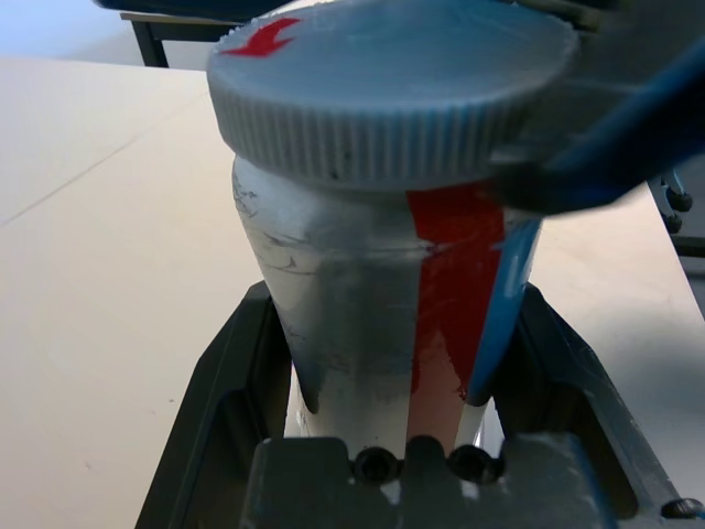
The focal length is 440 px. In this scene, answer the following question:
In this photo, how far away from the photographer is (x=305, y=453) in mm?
61

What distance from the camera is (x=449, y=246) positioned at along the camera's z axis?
0.205 feet

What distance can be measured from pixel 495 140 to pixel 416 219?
15mm

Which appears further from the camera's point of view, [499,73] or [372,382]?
[372,382]

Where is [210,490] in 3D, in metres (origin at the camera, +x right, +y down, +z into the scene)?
(-0.023, 0.035, 0.068)

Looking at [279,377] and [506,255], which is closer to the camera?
[506,255]

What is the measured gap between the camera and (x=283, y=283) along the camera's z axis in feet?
0.247

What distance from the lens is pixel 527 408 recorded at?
0.084 m

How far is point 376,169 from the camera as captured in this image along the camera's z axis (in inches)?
2.24

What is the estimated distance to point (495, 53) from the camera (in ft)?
0.200

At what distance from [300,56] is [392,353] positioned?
5.0 centimetres

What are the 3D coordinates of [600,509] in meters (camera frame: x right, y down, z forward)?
(0.030, 0.030, 0.053)

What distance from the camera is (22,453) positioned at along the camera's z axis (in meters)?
0.228

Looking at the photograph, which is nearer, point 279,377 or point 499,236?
point 499,236

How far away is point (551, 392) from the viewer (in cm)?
7.8

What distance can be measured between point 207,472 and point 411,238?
48 mm

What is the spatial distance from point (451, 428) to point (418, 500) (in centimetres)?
4.2

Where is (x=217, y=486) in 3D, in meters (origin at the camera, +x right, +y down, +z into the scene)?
(-0.022, 0.036, 0.070)

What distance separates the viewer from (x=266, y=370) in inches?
3.38

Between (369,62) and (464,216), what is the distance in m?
0.026

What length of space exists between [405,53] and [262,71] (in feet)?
0.068
